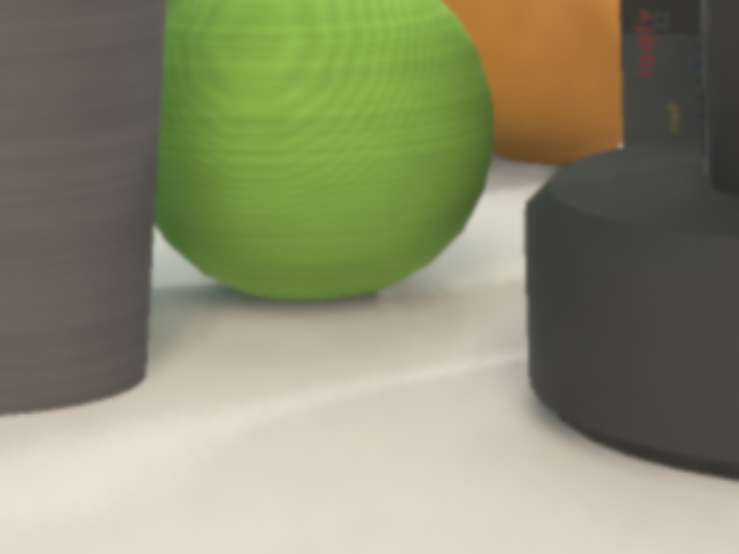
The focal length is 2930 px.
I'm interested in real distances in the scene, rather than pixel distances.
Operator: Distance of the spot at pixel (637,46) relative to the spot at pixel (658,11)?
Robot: 0.8 cm
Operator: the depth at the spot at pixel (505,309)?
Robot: 53.8 cm
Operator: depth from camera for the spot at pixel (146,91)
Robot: 47.7 cm
